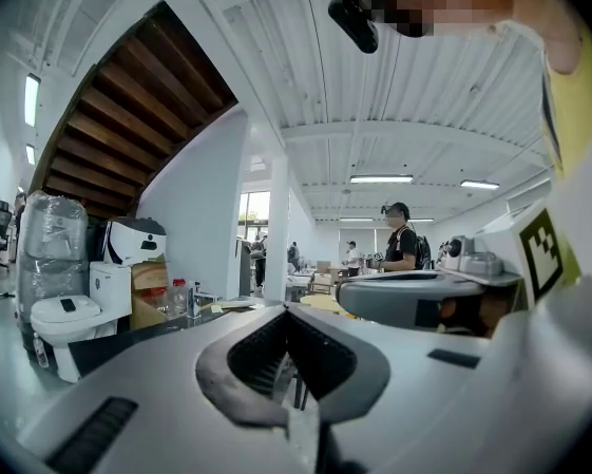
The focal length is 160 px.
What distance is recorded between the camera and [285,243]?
222.4 centimetres

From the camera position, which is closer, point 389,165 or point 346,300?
point 346,300

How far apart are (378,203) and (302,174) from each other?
2300 mm

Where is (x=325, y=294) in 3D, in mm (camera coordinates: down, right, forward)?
(886, 461, 2398)

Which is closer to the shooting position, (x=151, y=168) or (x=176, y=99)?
(x=176, y=99)

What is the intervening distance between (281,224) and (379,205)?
326.5 centimetres

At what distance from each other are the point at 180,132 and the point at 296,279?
9.106 feet

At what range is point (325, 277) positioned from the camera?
8.920 ft

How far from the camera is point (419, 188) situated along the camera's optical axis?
3.426 m

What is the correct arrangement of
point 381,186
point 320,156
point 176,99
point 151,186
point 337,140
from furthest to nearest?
1. point 381,186
2. point 320,156
3. point 337,140
4. point 151,186
5. point 176,99

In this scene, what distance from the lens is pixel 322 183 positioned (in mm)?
3820

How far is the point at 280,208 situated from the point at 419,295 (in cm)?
222.6

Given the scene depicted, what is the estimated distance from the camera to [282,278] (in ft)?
7.013

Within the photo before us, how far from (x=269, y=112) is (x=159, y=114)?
121.9cm

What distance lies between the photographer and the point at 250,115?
1502 mm

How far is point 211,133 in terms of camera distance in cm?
157.0

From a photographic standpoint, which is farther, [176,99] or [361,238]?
[361,238]

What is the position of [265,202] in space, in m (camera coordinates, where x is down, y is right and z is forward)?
(-1.020, -0.894, 4.504)

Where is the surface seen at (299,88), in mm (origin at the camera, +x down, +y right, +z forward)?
(-1685, 64, 1373)

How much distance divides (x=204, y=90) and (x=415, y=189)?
470.2cm

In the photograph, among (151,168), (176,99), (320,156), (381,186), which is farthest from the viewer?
(381,186)

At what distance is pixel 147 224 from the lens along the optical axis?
1.129m

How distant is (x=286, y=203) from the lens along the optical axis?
7.436 ft
